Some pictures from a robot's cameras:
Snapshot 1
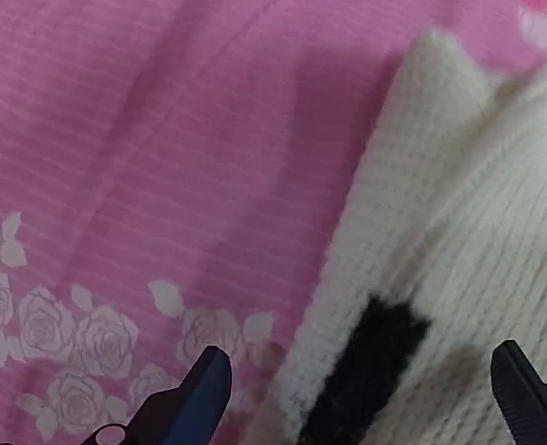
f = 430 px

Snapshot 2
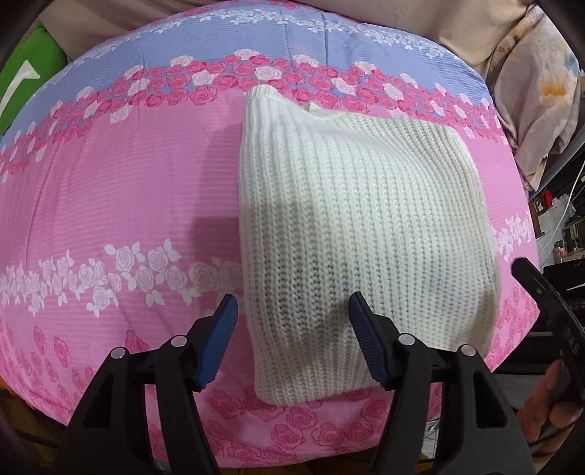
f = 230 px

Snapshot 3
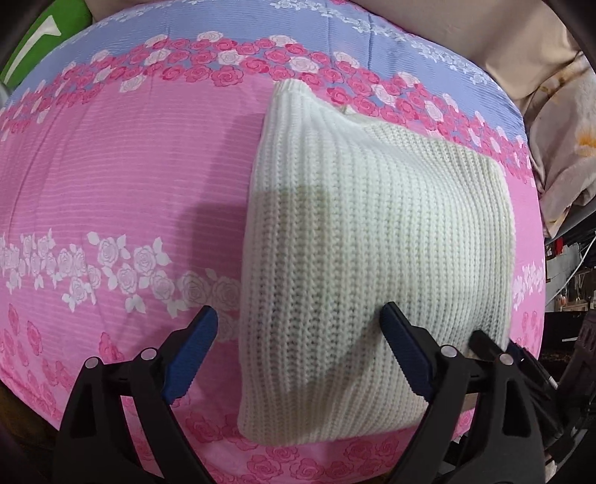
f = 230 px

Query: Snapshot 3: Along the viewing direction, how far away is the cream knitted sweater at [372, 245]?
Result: 11.7cm
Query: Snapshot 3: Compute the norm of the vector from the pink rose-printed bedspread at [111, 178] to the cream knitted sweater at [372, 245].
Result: 21.3cm
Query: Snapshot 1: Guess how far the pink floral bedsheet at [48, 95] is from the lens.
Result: 14.3cm
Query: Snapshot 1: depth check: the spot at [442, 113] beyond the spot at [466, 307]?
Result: yes
